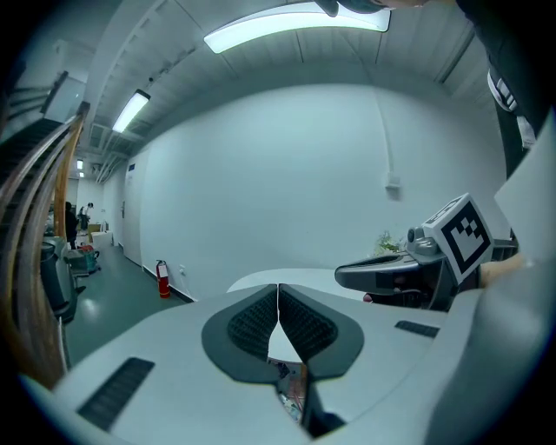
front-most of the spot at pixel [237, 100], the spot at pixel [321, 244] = The spot at pixel [321, 244]
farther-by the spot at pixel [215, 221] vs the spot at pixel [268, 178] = 141 millimetres
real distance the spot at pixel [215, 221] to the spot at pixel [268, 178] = 566 millimetres
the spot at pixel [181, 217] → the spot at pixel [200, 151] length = 708 millimetres
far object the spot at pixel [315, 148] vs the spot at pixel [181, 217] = The spot at pixel [181, 217]
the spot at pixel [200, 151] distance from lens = 1132 millimetres
